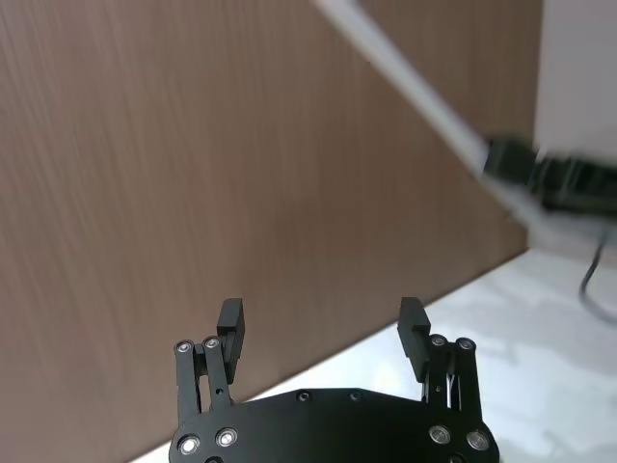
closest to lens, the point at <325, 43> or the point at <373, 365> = the point at <325, 43>
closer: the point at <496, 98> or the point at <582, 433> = the point at <582, 433>
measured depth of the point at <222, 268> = 0.41 meters
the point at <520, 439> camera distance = 0.37 meters
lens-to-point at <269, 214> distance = 0.43 meters
